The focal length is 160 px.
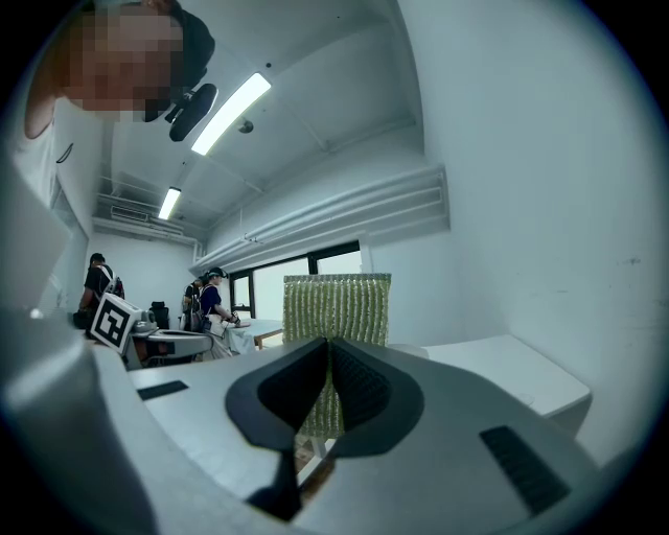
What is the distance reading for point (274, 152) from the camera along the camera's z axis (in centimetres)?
212.6

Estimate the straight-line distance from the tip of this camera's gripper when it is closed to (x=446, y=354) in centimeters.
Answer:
80.8

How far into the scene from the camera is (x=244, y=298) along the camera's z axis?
131.63 inches

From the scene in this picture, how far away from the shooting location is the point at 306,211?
1659 mm

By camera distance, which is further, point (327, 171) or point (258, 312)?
point (258, 312)

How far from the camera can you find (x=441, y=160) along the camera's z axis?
3.527ft

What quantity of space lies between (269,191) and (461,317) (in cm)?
338.7

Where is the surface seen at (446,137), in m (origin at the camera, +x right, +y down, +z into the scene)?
(0.814, -0.890, 0.799)

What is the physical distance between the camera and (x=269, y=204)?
2.606 metres

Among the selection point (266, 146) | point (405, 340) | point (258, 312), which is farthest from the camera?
point (258, 312)

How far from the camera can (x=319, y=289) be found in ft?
0.419

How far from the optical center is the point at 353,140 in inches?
75.36

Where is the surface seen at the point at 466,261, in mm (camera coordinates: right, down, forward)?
(1149, -6, 1114)

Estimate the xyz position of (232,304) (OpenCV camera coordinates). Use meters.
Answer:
(-2.488, 1.054, 3.507)

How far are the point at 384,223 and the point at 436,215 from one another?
23.41 inches

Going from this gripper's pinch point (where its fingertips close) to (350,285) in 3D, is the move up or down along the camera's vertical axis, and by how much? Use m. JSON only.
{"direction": "up", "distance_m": 0.034}

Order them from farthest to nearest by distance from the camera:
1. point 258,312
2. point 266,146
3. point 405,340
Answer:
point 258,312
point 266,146
point 405,340

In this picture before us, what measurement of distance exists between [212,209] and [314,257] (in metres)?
2.905

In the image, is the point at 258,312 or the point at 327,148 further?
the point at 258,312

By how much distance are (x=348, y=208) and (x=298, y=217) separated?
0.575 m

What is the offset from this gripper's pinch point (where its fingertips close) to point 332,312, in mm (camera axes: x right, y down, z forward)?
(8, -13, 15)

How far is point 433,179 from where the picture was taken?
50.10 inches

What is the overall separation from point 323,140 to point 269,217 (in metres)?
1.522

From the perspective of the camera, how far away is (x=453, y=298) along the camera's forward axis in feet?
4.463

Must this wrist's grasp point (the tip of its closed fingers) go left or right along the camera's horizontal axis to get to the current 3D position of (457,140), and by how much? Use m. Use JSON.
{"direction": "right", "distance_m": 0.789}

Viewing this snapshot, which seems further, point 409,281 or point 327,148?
point 327,148

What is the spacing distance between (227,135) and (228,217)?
205.7 cm
